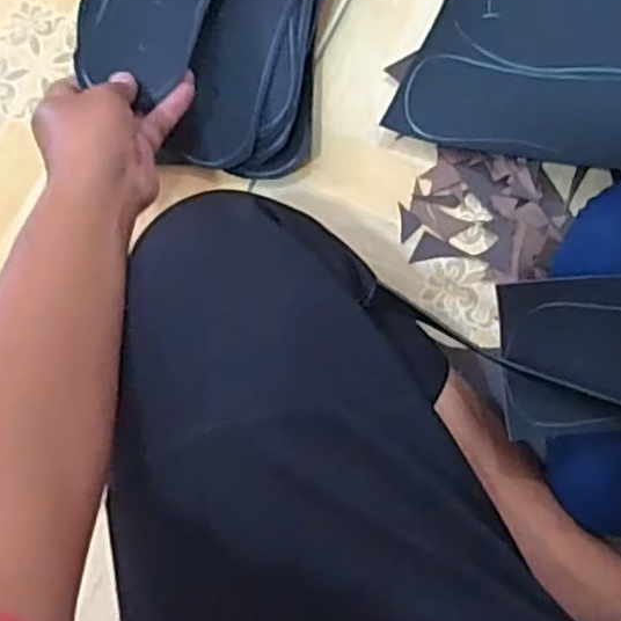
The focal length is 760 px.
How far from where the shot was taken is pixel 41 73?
63.4 centimetres

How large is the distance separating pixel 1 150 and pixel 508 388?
1.437ft

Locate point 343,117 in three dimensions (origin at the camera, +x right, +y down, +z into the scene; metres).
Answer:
(0.027, -0.151, 0.579)

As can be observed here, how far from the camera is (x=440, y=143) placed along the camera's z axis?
54.5 centimetres

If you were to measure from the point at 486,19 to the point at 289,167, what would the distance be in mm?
193

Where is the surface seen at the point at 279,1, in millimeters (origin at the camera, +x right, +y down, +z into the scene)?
(-22, -241, 577)

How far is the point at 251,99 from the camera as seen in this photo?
0.575m

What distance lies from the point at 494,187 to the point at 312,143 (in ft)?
0.470

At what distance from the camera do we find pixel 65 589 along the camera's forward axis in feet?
1.184

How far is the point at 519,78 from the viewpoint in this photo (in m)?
0.552

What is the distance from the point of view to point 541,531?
1.503 feet

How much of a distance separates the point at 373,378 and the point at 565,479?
156 millimetres

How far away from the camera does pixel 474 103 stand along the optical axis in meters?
0.548

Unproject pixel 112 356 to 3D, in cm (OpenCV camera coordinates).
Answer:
(-9.7, 2.0, 43.0)

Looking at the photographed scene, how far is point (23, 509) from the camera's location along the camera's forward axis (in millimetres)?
352

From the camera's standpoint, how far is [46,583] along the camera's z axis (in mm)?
349

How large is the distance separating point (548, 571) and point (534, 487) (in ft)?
0.160

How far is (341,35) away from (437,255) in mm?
197
